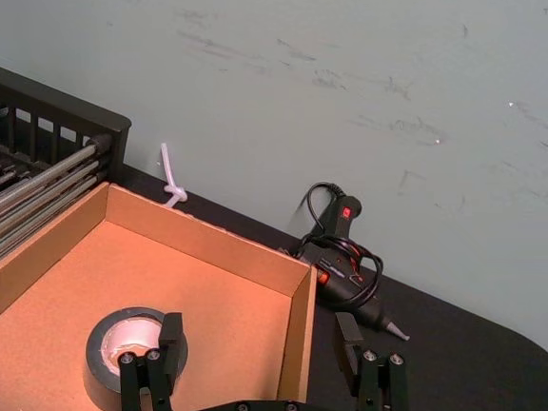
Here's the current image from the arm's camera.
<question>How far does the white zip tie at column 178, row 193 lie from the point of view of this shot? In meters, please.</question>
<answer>0.396 meters</answer>
